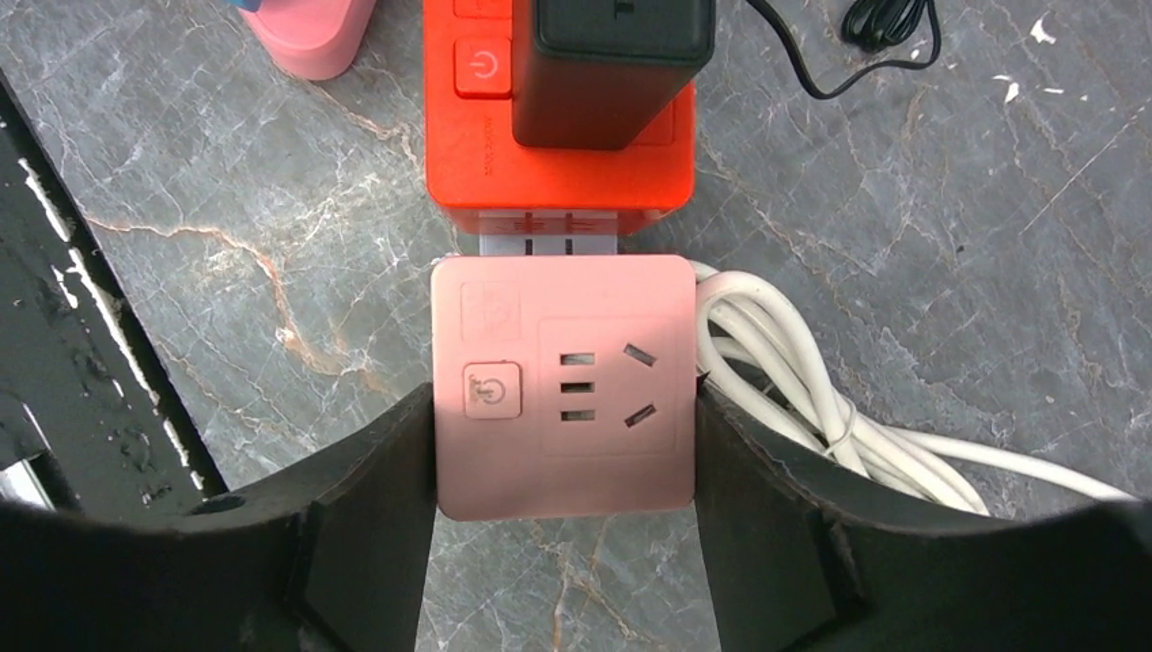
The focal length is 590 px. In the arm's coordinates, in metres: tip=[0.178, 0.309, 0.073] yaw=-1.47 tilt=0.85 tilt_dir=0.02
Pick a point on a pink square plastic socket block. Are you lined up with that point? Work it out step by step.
Pink square plastic socket block: pixel (561, 329)
Spot straight below the gripper: (566, 393)
Error right in the picture ≈ -0.002 m
Error up in the picture ≈ 0.017 m
Picture right, in the arm's axes = (cos(yaw), sin(yaw)) = (cos(-1.47), sin(-1.47)) = (0.101, -0.995)
Picture up, in the arm's axes = (-sin(yaw), cos(yaw)) = (0.995, 0.101)
Move = error right * picture right + error up * picture up = -0.002 * (0.101, -0.995) + 0.017 * (0.995, 0.101) = (0.017, 0.004) m
New position = tip + move = (0.178, 0.309) + (0.017, 0.004) = (0.195, 0.313) m
Length of the move = sqrt(0.017^2 + 0.004^2) = 0.017 m
Lined up (within 0.02 m)? 0.017 < 0.02, so yes
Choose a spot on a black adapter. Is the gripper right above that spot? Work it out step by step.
Black adapter: pixel (610, 55)
Spot straight below the gripper: (566, 393)
Error right in the picture ≈ 0.001 m
Error up in the picture ≈ 0.057 m
Picture right, in the arm's axes = (cos(yaw), sin(yaw)) = (cos(-1.47), sin(-1.47)) = (0.101, -0.995)
Picture up, in the arm's axes = (-sin(yaw), cos(yaw)) = (0.995, 0.101)
Move = error right * picture right + error up * picture up = 0.001 * (0.101, -0.995) + 0.057 * (0.995, 0.101) = (0.057, 0.005) m
New position = tip + move = (0.178, 0.309) + (0.057, 0.005) = (0.235, 0.314) m
Length of the move = sqrt(0.057^2 + 0.005^2) = 0.057 m
Lined up (within 0.02 m)? 0.057 >= 0.02, so no
